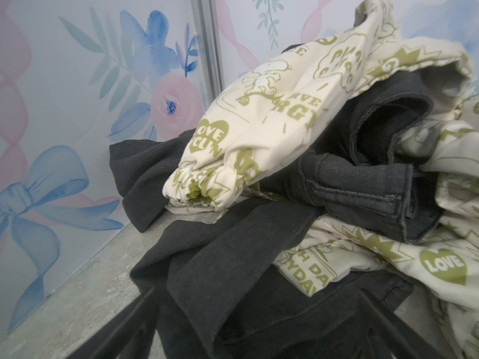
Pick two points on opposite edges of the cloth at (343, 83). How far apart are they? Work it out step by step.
Physical size ≈ 19.0 cm
Edge pixels: (184, 151), (446, 40)
Apparent size = √((446 − 184)² + (151 − 40)²) = 285 px
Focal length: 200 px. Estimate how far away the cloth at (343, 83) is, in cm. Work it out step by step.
Depth = focal length × physical size / apparent size = 200 × 19.0 / 285 = 13.3 cm
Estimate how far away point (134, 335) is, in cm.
7.6
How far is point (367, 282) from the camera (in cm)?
17.0
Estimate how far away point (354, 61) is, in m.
0.12
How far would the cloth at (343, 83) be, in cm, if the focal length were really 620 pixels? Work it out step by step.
Depth = focal length × physical size / apparent size = 620 × 19.0 / 285 = 41.3 cm
